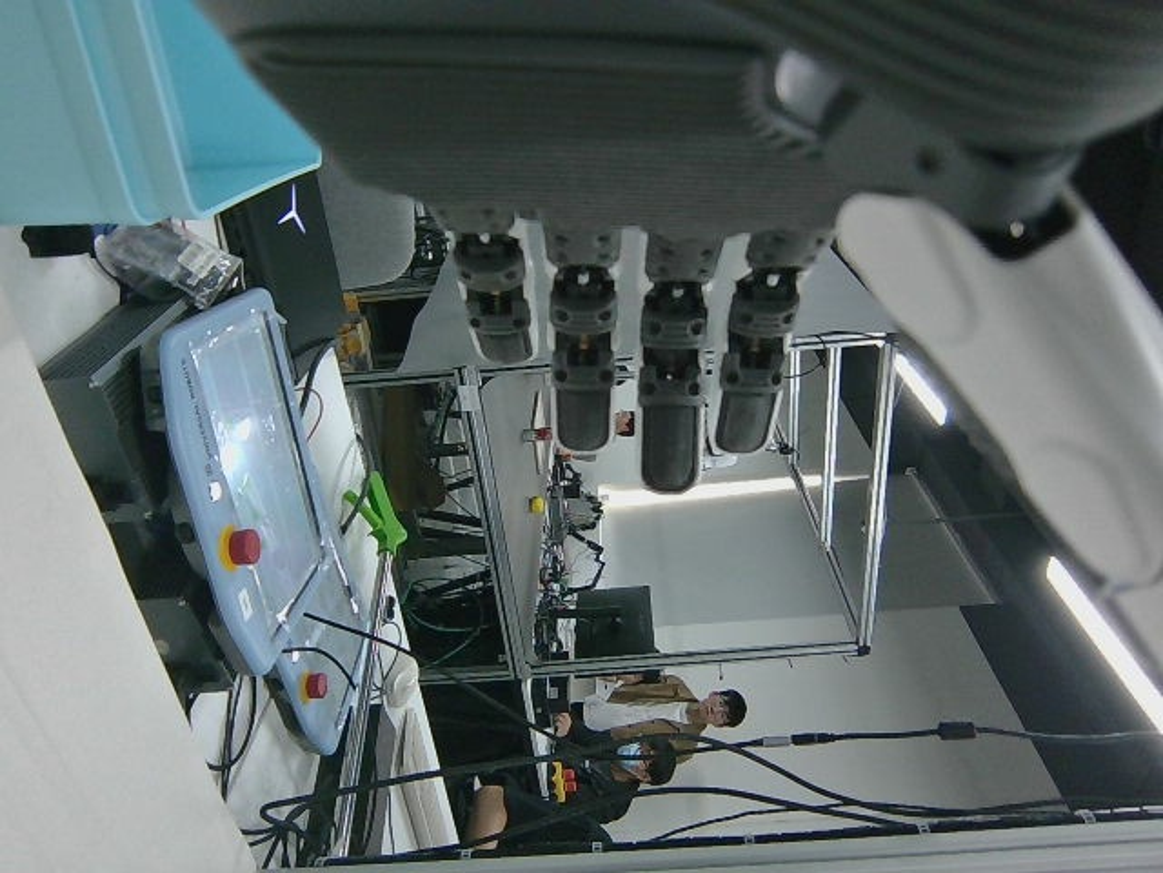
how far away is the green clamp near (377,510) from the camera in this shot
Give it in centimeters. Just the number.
126.5
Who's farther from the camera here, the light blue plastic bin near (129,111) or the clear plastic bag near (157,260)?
clear plastic bag
